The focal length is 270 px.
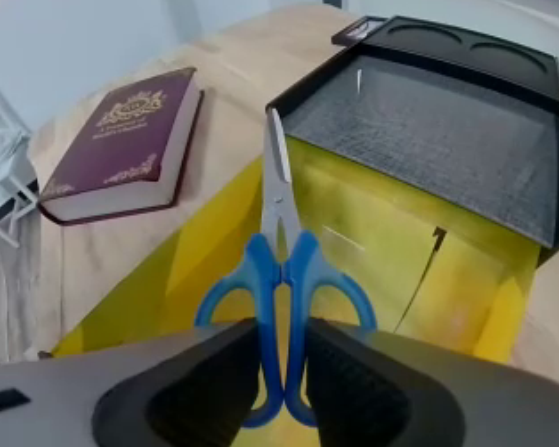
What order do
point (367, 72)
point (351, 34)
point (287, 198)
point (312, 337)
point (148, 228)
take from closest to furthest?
point (312, 337)
point (287, 198)
point (367, 72)
point (148, 228)
point (351, 34)

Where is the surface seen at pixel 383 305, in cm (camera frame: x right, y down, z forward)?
(6.6, 5.4, 16.6)

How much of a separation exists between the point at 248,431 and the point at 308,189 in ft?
0.590

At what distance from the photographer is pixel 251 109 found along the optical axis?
12.65 inches

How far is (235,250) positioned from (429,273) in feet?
0.463

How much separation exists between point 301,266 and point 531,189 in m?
0.146

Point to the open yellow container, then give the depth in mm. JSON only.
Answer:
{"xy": [440, 250], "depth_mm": 176}

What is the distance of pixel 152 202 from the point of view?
242 millimetres

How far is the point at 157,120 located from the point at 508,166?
0.313 metres

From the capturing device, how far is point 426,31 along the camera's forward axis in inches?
9.20

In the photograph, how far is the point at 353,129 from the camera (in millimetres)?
178

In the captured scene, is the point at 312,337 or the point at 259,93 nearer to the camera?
the point at 312,337

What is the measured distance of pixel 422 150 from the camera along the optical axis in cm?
15.6

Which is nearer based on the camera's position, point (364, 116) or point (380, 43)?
point (364, 116)

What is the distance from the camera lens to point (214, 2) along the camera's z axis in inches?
37.05

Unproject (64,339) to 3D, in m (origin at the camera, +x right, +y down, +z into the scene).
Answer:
(-0.131, 0.075, 0.137)

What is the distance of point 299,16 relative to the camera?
1.726ft

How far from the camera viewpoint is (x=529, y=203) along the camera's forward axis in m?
0.121

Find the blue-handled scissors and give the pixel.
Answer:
(282, 285)
